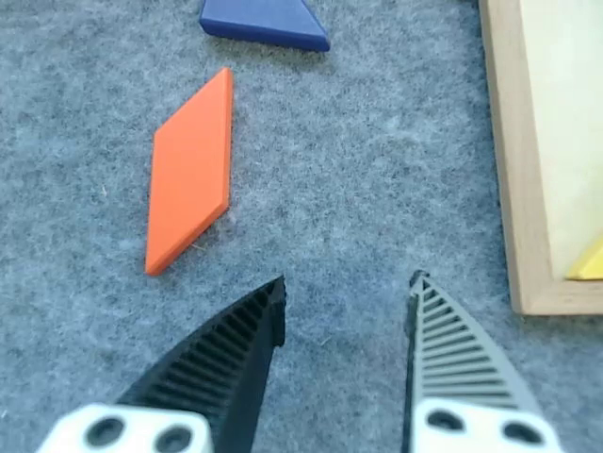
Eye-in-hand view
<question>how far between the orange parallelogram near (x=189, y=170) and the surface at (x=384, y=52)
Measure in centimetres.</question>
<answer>approx. 7.8 centimetres</answer>
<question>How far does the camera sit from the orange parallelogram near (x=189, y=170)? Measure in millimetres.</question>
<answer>approx. 140 millimetres</answer>
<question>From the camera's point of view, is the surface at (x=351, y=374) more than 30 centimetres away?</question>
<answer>no</answer>
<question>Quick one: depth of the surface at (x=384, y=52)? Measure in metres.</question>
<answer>approx. 0.147 metres</answer>
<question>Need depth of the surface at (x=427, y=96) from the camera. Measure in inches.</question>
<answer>approx. 5.6 inches</answer>
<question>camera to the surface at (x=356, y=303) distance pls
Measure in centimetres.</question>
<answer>approx. 13.5 centimetres</answer>
